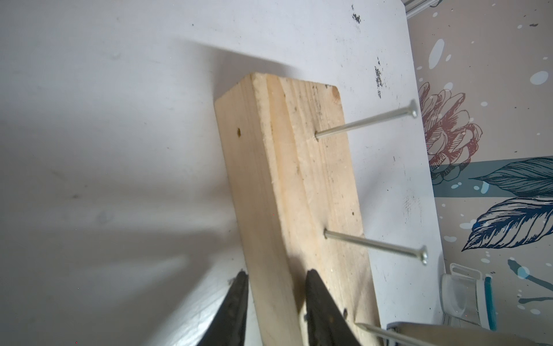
range to the spot at pixel (476, 224): 20 inches
the spot at pixel (238, 117) camera distance: 4 inches
true distance the spot at pixel (109, 115) to the spot at pixel (333, 327): 4 inches
which farther the spot at pixel (314, 293) or the spot at pixel (207, 266): The spot at pixel (207, 266)
which farther the spot at pixel (456, 106) or the spot at pixel (109, 115): The spot at pixel (456, 106)
